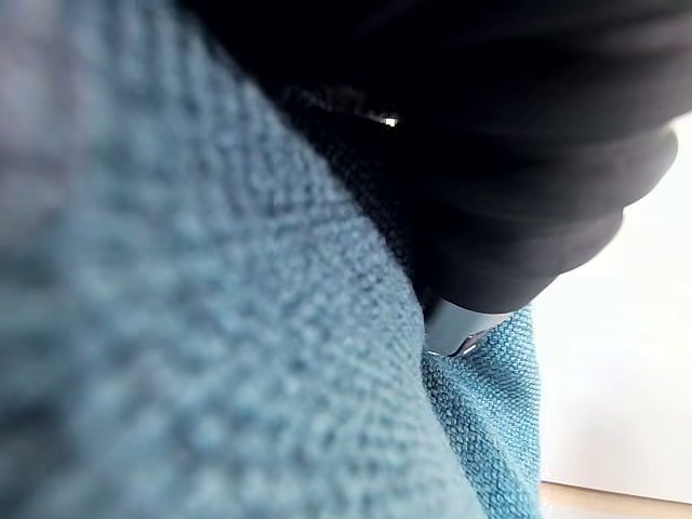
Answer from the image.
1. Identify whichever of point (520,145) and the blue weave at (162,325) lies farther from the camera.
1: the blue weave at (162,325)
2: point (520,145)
2
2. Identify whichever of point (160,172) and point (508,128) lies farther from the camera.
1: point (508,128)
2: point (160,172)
1
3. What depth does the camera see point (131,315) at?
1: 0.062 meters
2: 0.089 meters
1
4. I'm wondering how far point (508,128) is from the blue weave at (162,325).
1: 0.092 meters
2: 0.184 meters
1
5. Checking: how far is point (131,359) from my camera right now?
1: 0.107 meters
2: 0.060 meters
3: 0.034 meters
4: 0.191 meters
2
